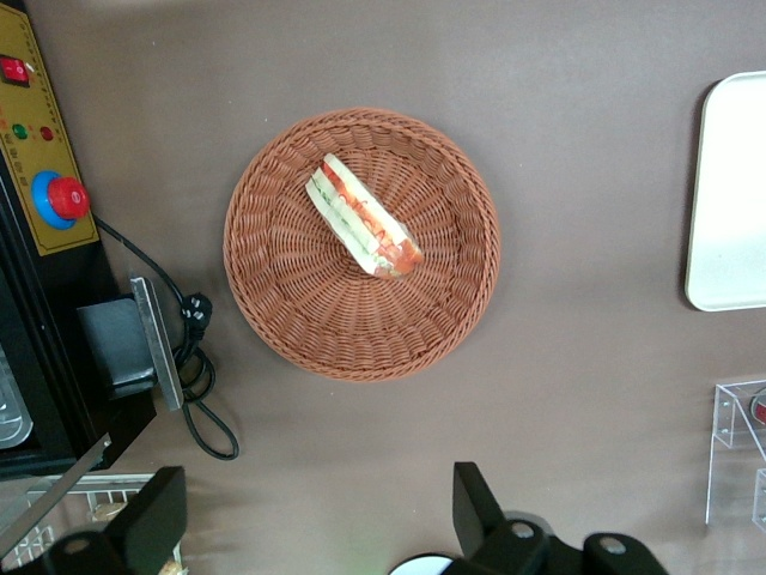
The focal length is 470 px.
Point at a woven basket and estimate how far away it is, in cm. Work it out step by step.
Pixel: (347, 324)
Edge pixels: (231, 201), (492, 288)
Size in pixels = √((492 − 231)² + (288 − 201)²) = 275 px
Actual size ≈ 29.1 cm
Depth = focal length × actual size / size in pixels = 470 × 29.1 / 275 = 49.7 cm
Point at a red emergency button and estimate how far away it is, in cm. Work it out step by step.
Pixel: (67, 197)
Edge pixels: (68, 177), (68, 219)
Size in pixels = 219 − 177 = 42 px
Actual size ≈ 4.1 cm
Depth = focal length × actual size / size in pixels = 470 × 4.1 / 42 = 45.9 cm
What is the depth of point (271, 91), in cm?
49.9
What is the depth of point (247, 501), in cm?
62.7
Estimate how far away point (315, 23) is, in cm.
48.4
